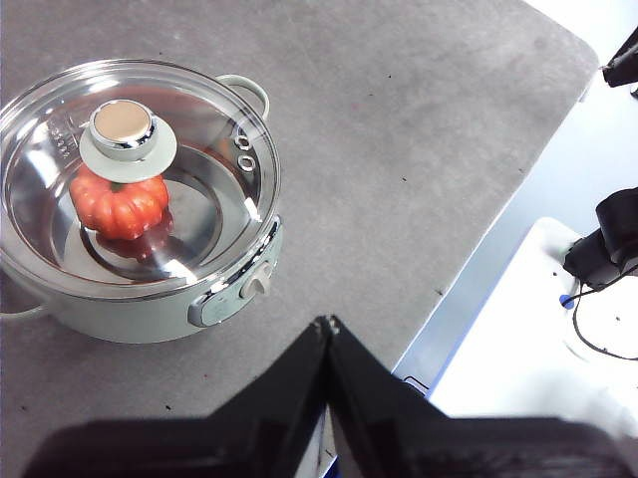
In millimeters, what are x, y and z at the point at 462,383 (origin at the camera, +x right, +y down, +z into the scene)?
(175, 186, 586)

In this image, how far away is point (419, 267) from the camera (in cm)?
54.5

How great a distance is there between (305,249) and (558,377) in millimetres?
358

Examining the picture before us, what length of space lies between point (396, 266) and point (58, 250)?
352 millimetres

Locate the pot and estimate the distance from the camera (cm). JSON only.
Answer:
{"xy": [150, 314], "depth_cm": 36.1}

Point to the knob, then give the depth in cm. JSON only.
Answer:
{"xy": [125, 134], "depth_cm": 33.3}

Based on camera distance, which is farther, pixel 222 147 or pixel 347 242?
pixel 347 242

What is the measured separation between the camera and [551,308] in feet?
2.092

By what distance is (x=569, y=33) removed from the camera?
31.93 inches

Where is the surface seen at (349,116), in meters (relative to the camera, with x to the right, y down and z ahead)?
(0.032, -0.173, 0.634)

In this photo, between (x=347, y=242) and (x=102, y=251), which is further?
(x=347, y=242)

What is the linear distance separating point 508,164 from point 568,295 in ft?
0.678

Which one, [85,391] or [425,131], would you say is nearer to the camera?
[85,391]

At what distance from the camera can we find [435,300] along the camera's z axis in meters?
0.529

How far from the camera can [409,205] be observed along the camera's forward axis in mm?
584

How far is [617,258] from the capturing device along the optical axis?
56.3 centimetres

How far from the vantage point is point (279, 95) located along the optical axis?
2.060 ft

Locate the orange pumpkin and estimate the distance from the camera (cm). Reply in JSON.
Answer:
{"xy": [117, 206], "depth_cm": 39.1}

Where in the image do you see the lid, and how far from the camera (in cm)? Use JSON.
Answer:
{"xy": [190, 210], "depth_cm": 51.1}

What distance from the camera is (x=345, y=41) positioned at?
0.700 metres

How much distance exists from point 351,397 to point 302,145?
21.09 inches
